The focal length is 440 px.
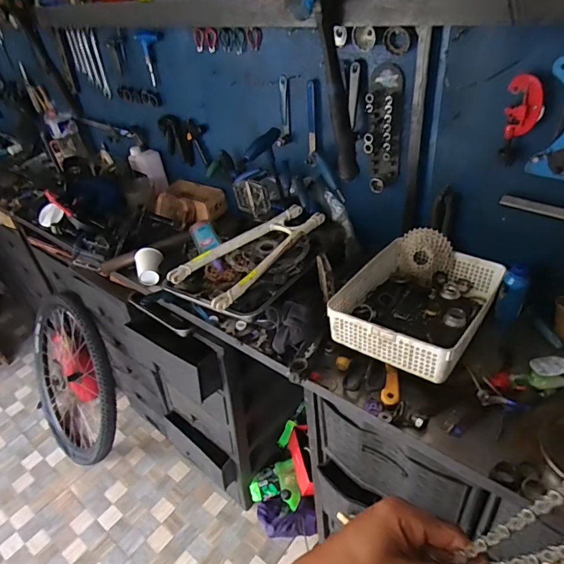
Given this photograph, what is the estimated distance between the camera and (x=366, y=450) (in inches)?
33.75

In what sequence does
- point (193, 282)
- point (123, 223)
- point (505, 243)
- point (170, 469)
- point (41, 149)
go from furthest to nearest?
point (41, 149)
point (170, 469)
point (123, 223)
point (193, 282)
point (505, 243)

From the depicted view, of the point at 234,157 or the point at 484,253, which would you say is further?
the point at 234,157

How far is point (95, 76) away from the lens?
146.6cm

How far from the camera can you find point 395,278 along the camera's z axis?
101.8 centimetres

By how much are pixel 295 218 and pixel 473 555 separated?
0.85 metres

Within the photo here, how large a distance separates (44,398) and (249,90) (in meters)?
1.54

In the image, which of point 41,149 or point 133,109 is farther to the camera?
point 41,149

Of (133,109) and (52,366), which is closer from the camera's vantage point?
(133,109)

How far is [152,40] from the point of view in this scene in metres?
1.22

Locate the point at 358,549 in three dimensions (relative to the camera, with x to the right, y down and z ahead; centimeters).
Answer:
(5.9, 20.7, 33.7)

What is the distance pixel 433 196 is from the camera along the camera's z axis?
3.048ft

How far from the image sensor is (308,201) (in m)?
1.11

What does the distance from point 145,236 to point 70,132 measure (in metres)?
0.62

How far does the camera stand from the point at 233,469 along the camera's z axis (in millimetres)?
1385

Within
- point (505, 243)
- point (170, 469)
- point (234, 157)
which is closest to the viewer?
point (505, 243)

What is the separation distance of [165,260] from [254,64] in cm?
55.0

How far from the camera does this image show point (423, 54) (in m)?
0.79

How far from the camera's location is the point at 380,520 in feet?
1.12

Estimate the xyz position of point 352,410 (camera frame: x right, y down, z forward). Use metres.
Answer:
(0.127, 0.231, 0.784)

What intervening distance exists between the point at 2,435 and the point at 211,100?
162.4 cm

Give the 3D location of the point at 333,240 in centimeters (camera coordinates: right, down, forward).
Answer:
(12.3, -10.1, 105.3)

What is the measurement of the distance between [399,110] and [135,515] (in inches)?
59.97
